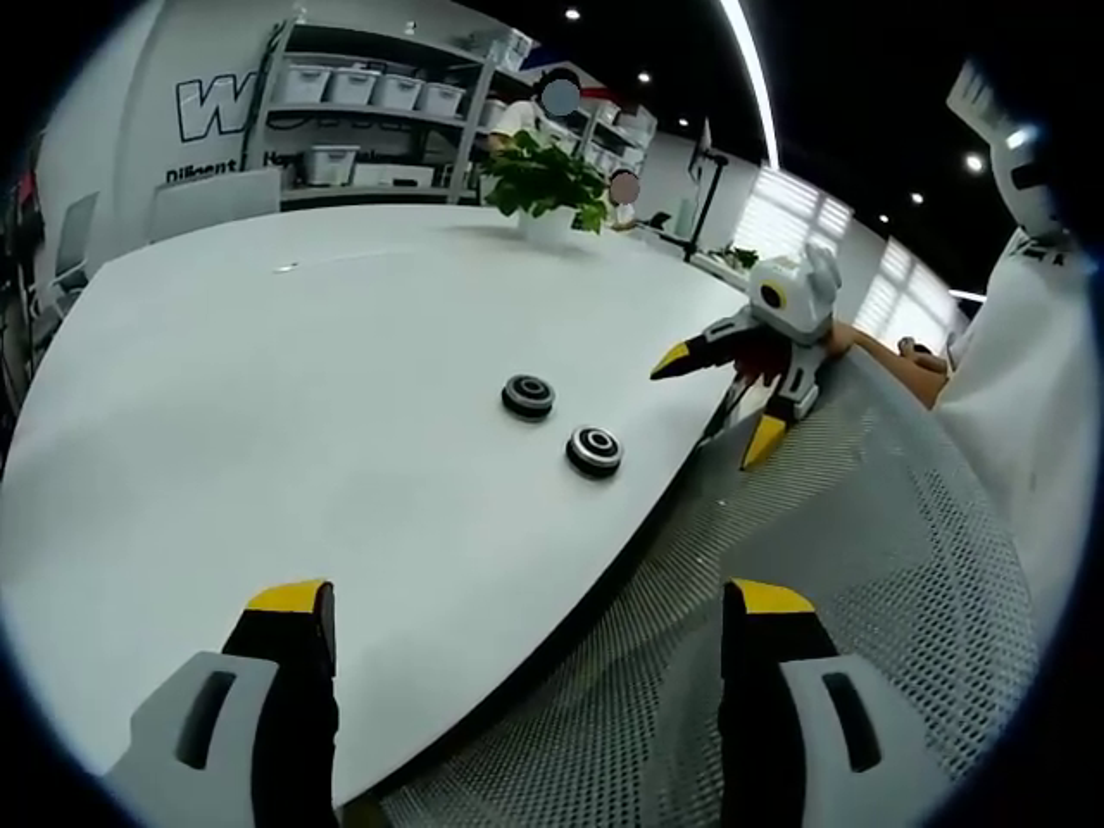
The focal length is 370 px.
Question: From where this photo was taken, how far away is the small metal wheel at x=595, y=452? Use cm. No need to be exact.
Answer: Around 26 centimeters

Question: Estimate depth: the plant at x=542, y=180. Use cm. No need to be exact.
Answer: Around 76 centimeters

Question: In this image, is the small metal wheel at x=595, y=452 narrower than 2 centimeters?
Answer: No

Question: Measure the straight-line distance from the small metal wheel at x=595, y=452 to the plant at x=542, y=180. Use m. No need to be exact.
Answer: Around 0.79 meters

